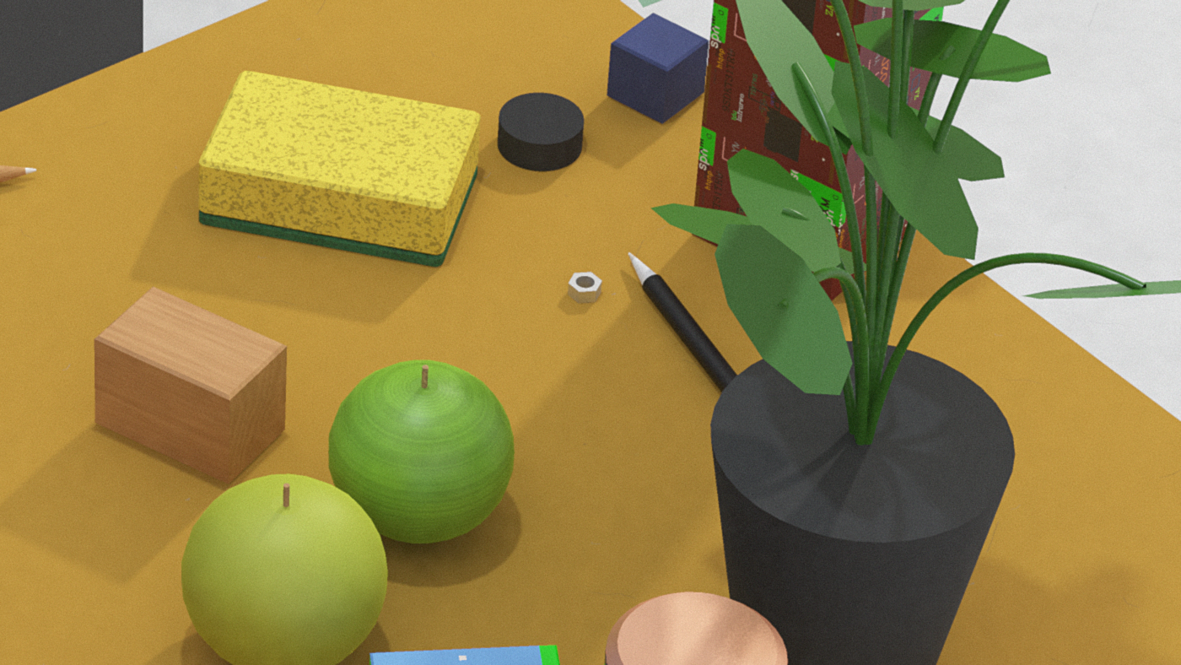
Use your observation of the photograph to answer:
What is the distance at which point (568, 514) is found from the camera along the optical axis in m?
1.911

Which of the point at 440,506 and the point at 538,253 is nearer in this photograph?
the point at 440,506

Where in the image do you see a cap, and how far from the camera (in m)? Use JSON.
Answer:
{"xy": [540, 132], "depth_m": 2.082}

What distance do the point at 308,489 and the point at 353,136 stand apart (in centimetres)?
27.8

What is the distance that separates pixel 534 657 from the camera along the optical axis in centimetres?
172.0

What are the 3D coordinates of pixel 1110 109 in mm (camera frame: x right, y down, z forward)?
(367, -157, 3273)

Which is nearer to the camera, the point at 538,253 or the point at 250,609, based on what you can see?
the point at 250,609

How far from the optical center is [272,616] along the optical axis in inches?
70.08

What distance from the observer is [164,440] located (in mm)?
1917

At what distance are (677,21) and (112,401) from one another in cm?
144.7

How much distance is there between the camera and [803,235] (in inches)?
68.18

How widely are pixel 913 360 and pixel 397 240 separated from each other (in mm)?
289

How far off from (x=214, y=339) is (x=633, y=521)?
7.38 inches

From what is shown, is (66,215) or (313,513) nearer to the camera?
(313,513)

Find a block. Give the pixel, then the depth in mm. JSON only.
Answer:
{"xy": [190, 384], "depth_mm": 1889}

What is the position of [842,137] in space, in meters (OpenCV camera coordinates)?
(0.096, -0.074, 1.771)

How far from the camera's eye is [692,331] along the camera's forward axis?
199.1 centimetres

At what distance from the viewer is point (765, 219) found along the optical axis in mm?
1736

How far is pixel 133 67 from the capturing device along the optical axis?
2.128m
